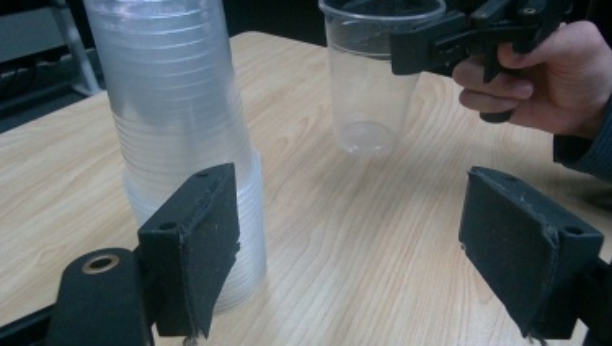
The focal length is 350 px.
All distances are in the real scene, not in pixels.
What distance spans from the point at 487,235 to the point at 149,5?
134 mm

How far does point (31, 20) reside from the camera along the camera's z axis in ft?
4.501

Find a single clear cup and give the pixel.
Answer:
[372,72]

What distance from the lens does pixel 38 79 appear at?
173.7cm

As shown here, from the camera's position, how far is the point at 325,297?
0.763ft

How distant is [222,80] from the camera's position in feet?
0.517

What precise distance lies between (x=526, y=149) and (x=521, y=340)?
0.781ft

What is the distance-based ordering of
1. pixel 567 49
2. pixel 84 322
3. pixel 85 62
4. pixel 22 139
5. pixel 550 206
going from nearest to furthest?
pixel 84 322 → pixel 550 206 → pixel 567 49 → pixel 22 139 → pixel 85 62

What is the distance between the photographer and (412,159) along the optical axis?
0.358m

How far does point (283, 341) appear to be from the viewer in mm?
209

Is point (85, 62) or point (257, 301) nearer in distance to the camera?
point (257, 301)

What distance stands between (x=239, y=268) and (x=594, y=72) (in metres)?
0.262

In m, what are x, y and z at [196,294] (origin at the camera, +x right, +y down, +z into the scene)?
(-0.022, 0.025, 0.072)

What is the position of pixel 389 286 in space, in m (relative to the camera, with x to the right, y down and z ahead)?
(0.057, 0.078, 0.240)

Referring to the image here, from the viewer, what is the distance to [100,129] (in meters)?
0.386

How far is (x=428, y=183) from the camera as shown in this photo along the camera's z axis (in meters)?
0.328

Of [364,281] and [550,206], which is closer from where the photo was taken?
[550,206]

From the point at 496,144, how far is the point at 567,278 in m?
0.359
